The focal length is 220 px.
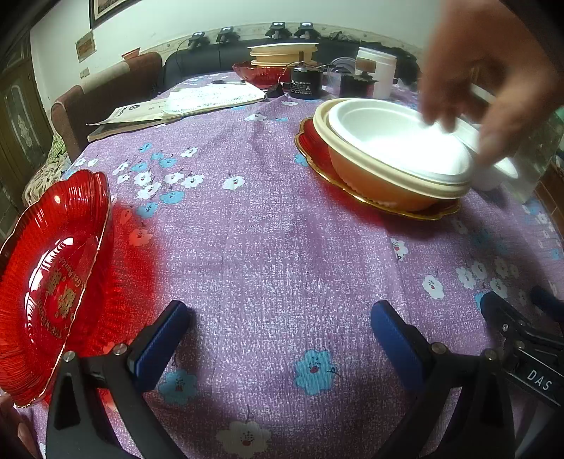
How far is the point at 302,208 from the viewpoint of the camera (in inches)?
6.07

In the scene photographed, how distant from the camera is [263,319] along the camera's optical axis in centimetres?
10.8

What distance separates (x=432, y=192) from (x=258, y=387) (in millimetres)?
143

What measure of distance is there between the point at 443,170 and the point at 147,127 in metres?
0.389

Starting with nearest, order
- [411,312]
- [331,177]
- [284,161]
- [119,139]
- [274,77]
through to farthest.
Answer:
[411,312] → [331,177] → [284,161] → [119,139] → [274,77]

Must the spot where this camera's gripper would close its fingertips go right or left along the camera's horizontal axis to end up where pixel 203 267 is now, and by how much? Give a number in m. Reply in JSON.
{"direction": "left", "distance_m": 0.045}

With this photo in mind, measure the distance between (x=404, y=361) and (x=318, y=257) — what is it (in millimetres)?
79

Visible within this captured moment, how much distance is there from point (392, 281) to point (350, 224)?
49 mm

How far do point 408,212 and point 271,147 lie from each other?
0.141 meters

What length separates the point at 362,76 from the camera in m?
0.258

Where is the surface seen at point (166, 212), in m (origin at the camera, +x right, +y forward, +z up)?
(-0.088, 0.152, 0.021)

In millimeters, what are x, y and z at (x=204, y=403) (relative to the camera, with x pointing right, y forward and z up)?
(-36, 79, -79)

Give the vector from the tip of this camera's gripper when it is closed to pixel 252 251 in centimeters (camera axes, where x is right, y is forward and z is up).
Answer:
(-1.7, 0.2, 2.7)

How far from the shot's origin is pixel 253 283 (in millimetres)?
120

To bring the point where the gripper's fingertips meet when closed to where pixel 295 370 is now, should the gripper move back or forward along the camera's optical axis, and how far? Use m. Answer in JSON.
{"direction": "back", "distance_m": 0.039}

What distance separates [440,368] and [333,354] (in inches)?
2.23

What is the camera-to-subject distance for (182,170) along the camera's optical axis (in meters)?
0.185

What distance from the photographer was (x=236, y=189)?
6.56 inches

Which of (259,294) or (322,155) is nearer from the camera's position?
(259,294)

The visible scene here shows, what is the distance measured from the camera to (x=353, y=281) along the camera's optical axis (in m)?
0.121

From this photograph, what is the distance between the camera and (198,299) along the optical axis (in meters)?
0.113

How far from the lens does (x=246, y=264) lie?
0.416ft

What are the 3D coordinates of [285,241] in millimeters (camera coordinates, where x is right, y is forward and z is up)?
(4, 137, -1)

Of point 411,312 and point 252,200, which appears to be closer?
point 411,312

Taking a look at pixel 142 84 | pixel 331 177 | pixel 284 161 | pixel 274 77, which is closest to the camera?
pixel 331 177

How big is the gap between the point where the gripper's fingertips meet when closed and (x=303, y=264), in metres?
0.025

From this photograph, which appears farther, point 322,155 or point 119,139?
point 119,139
